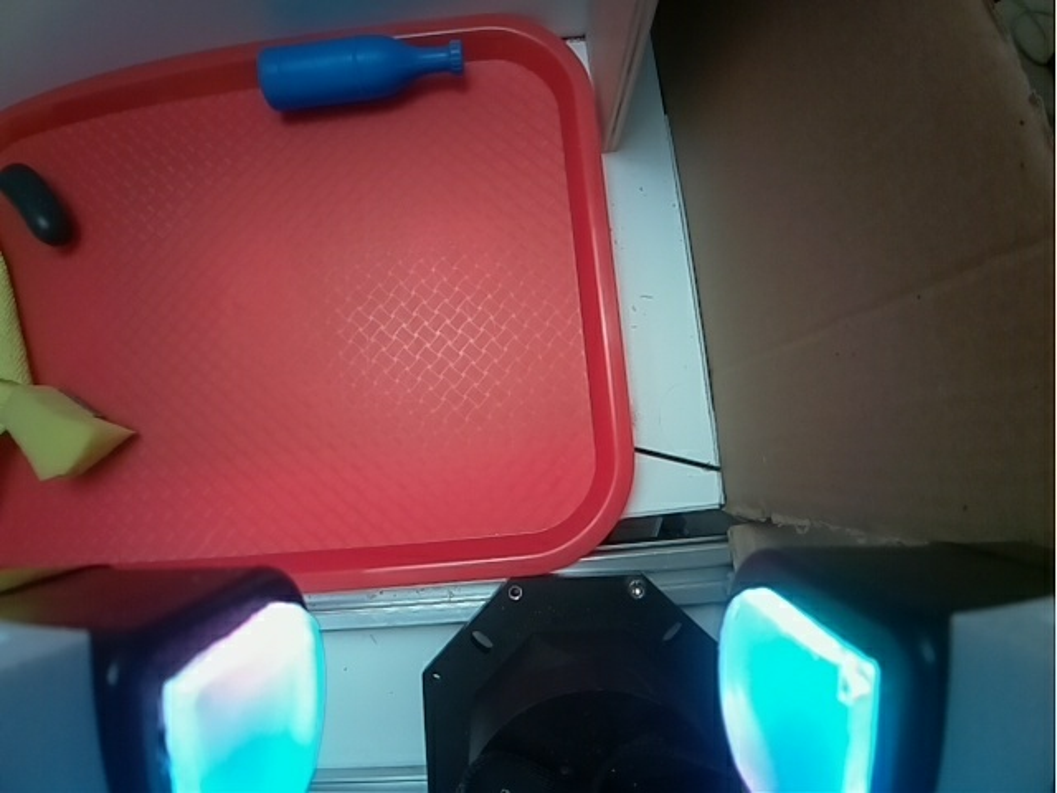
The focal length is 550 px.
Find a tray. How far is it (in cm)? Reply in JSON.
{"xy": [415, 332], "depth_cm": 30.6}
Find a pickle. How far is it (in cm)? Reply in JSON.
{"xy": [35, 205], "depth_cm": 29.7}
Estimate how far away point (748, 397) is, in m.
0.255
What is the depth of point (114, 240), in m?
0.311
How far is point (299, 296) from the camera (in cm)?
30.7
